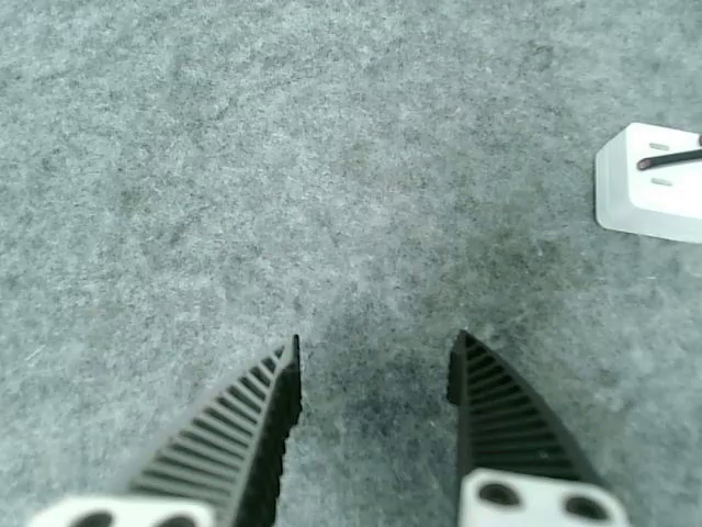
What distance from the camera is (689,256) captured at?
16.3 centimetres

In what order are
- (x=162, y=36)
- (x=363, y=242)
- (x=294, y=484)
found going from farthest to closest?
(x=162, y=36) > (x=363, y=242) > (x=294, y=484)

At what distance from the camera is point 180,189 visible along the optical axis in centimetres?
17.0

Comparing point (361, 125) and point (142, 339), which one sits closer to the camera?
point (142, 339)

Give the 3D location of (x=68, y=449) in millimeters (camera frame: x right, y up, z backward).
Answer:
(-83, -54, -146)

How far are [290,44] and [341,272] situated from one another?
92mm

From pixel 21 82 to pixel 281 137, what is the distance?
10.0 centimetres

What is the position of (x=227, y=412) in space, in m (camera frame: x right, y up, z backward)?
(-0.024, -0.029, -0.097)

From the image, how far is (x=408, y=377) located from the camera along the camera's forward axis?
0.498ft

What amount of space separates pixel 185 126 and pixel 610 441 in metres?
0.172

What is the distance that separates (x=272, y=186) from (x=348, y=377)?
0.228 feet

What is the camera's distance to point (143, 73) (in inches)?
7.24

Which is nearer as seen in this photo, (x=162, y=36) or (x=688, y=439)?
(x=688, y=439)

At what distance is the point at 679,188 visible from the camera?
5.80 inches

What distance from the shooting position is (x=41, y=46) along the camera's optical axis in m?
0.188

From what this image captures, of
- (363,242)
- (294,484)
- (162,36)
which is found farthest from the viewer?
(162,36)

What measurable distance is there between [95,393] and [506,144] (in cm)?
15.7

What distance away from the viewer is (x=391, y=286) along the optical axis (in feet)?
0.525

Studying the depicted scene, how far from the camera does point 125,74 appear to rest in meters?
0.184

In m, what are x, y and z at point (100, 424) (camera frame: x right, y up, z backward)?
(-0.074, -0.048, -0.148)

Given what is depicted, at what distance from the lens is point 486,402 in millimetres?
100
